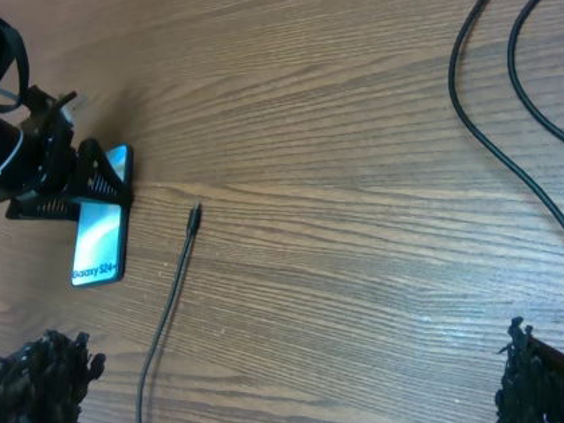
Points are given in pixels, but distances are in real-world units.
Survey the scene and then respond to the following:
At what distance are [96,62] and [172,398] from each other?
457 millimetres

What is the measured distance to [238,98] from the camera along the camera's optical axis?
44.6cm

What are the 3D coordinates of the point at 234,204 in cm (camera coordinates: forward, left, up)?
(41.3, 4.4, 0.7)

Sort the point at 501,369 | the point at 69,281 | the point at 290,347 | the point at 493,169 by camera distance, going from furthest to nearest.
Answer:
1. the point at 69,281
2. the point at 290,347
3. the point at 493,169
4. the point at 501,369

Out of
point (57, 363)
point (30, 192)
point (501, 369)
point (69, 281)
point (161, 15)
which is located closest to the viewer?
point (57, 363)

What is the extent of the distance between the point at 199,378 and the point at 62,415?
31.5 centimetres

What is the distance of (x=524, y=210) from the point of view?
285 mm

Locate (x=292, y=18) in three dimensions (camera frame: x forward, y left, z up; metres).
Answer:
(0.437, -0.011, 0.197)

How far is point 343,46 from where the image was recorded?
0.396m

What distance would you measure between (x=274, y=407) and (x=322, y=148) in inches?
8.43

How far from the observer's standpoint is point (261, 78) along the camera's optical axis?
1.433 ft

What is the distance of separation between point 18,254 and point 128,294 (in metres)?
0.225

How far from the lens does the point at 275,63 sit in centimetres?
43.2

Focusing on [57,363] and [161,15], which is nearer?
[57,363]

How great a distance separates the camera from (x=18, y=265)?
572 mm

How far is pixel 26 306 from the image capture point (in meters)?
0.540

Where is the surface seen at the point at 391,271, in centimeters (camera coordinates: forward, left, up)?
(32.1, -8.1, -4.4)

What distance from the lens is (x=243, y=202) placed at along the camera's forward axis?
0.408 metres

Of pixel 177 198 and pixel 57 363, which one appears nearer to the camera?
pixel 57 363

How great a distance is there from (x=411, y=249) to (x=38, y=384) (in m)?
0.275

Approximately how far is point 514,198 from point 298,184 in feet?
0.561

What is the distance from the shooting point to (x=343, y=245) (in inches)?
13.62

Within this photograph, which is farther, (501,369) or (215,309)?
(215,309)
